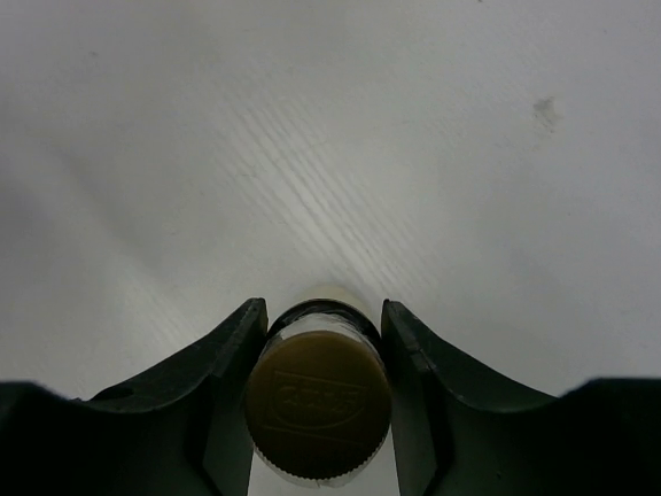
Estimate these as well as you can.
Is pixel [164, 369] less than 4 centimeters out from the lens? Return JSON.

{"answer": false}

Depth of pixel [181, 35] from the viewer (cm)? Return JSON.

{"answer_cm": 24.9}

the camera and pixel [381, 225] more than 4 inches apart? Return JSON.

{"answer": true}

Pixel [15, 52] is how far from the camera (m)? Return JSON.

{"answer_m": 0.250}

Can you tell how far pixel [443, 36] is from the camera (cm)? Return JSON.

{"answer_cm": 24.6}

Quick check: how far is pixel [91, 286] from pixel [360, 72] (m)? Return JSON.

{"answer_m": 0.185}

